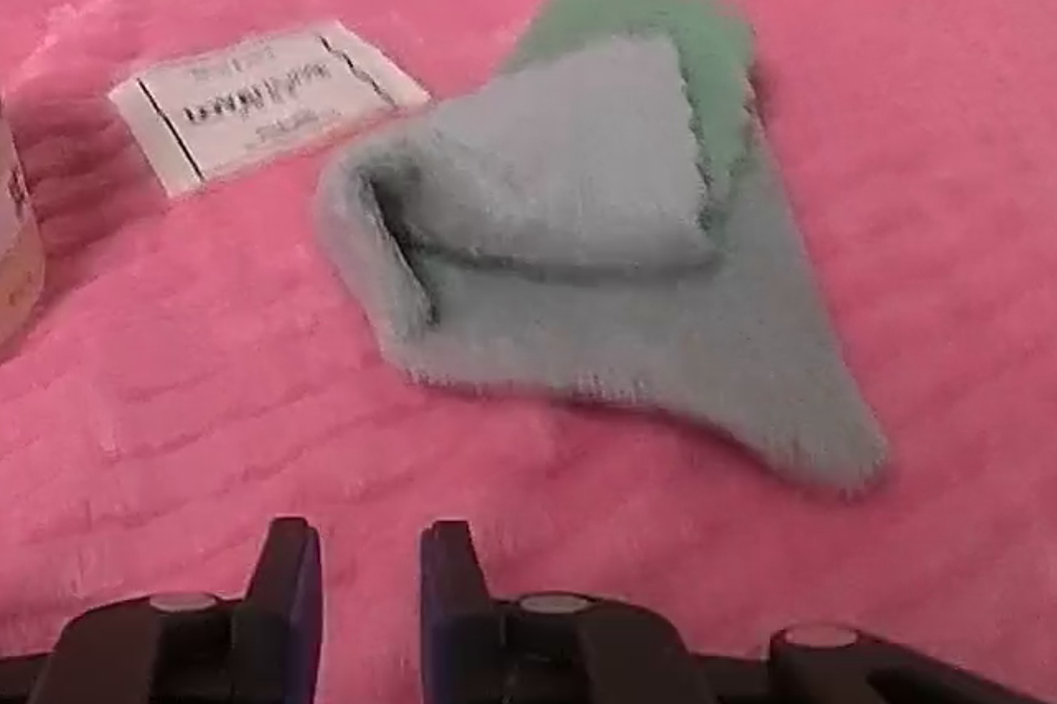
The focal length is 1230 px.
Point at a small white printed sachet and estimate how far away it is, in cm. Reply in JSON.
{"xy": [263, 104], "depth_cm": 35.0}
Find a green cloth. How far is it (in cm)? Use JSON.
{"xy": [662, 15], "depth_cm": 31.0}
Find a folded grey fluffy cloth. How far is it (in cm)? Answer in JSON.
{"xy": [581, 266], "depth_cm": 24.2}
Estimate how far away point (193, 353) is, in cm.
27.0
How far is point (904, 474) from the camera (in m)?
0.227
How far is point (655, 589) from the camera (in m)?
0.212
